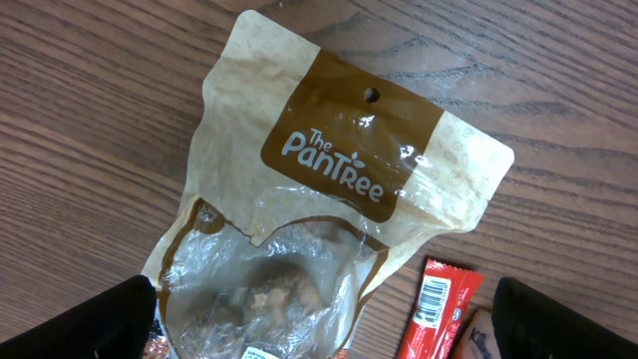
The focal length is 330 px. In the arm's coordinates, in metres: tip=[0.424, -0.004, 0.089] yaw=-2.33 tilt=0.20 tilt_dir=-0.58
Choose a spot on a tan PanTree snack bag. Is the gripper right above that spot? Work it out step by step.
Tan PanTree snack bag: at (340, 173)
Where the gripper would land: (322, 214)
Gap right in the picture: about 0.008 m
Gap up in the picture: about 0.021 m
Picture right, in the arm's axes = (cos(yaw), sin(yaw)) = (cos(-2.33), sin(-2.33)) = (-0.688, -0.725)
Picture up, in the arm's axes = (-sin(yaw), cos(yaw)) = (0.725, -0.688)
Move = gap right * picture right + gap up * picture up = 0.008 * (-0.688, -0.725) + 0.021 * (0.725, -0.688) = (0.010, -0.020) m
Target = tip + move = (0.424, -0.004) + (0.010, -0.020) = (0.434, -0.024) m
Distance to move = sqrt(0.010^2 + (-0.020)^2) = 0.022 m
Lined up (within 0.02 m)? 0.022 >= 0.02, so no
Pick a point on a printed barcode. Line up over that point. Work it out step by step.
Printed barcode: at (435, 287)
Where the gripper would land: (322, 214)
Gap right in the picture: about 0.067 m
Gap up in the picture: about -0.051 m
Picture right, in the arm's axes = (cos(yaw), sin(yaw)) = (cos(-2.33), sin(-2.33)) = (-0.688, -0.725)
Picture up, in the arm's axes = (-sin(yaw), cos(yaw)) = (0.725, -0.688)
Move = gap right * picture right + gap up * picture up = 0.067 * (-0.688, -0.725) + (-0.051) * (0.725, -0.688) = (-0.083, -0.013) m
Target = tip + move = (0.424, -0.004) + (-0.083, -0.013) = (0.341, -0.017) m
Distance to move = sqrt((-0.083)^2 + (-0.013)^2) = 0.084 m
Lined up before the move (within 0.02 m)? 0.084 >= 0.02, so no
